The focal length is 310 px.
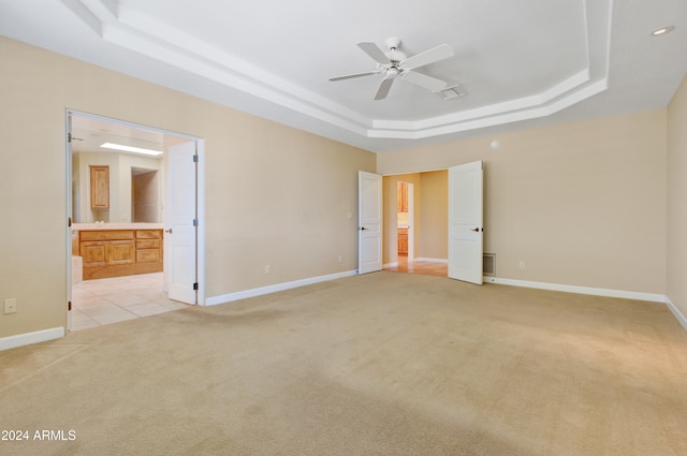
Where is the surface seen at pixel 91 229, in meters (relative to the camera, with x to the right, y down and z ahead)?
(-4.92, 0.02, 6.09)

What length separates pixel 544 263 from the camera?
5.24m

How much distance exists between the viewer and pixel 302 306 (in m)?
4.16

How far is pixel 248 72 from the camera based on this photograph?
380cm

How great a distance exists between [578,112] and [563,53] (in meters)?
1.48

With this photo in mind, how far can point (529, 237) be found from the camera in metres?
5.40

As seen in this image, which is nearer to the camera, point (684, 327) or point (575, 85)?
point (684, 327)

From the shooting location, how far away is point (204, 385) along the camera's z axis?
6.95 ft

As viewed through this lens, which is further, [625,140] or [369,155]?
[369,155]

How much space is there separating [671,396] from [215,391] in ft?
9.62

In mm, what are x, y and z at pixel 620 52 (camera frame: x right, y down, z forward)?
(2620, -1662, 2943)

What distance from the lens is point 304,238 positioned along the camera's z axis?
5590 mm

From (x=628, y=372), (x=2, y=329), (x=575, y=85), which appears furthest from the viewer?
(x=575, y=85)

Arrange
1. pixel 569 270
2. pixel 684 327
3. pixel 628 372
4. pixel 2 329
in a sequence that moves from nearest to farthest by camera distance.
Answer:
pixel 628 372 < pixel 2 329 < pixel 684 327 < pixel 569 270

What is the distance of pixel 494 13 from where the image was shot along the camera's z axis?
2.81 m

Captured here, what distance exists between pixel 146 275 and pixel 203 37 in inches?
212

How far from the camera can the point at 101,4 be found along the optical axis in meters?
2.60

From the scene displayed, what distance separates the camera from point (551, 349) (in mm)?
2734

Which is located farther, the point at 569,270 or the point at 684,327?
the point at 569,270

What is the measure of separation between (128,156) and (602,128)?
10015mm

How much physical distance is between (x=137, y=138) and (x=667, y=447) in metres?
8.33

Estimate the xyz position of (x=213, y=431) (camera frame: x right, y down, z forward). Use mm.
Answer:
(-688, 1076, 1645)

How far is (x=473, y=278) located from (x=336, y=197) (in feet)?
9.82
